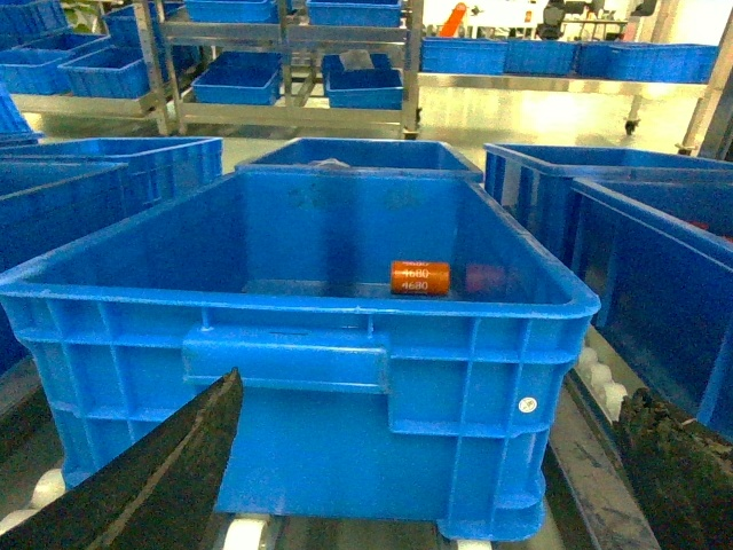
Can you tell how far the surface at (456, 209) is from the camera?
=> 0.617m
Can you tell how far the surface at (189, 431) is from the camera?
=> 0.080m
Can you tell how far the surface at (518, 454) is from the camera?
=> 0.269m
Can you tell how far the surface at (131, 246) is from the camera?
=> 0.349m
Can you tell how far the surface at (399, 462) is from the camera?
=> 0.271m
Can you tell how far the surface at (465, 463) is from the camera?
=> 0.270m
In this picture, how far from the camera is the surface at (433, 254)?
=> 0.640m
